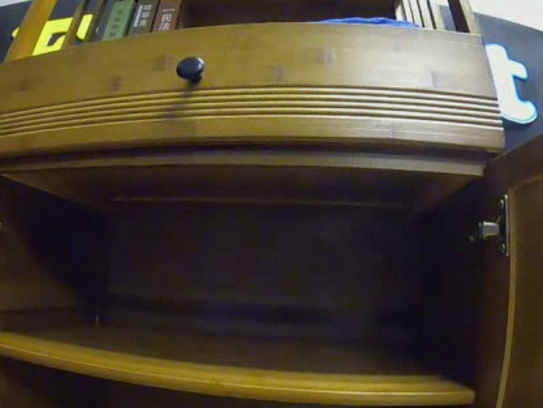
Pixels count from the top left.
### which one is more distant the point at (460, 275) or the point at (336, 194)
The point at (336, 194)

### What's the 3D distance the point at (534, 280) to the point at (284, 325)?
46.6 cm

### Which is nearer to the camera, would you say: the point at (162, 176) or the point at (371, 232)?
The point at (162, 176)

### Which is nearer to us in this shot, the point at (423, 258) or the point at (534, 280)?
The point at (534, 280)

